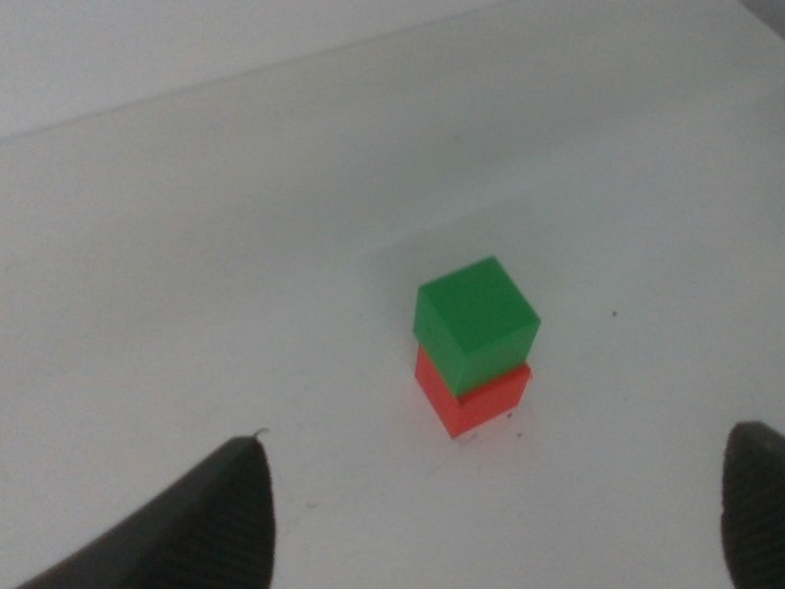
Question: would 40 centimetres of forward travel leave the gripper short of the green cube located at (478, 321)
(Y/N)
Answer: N.

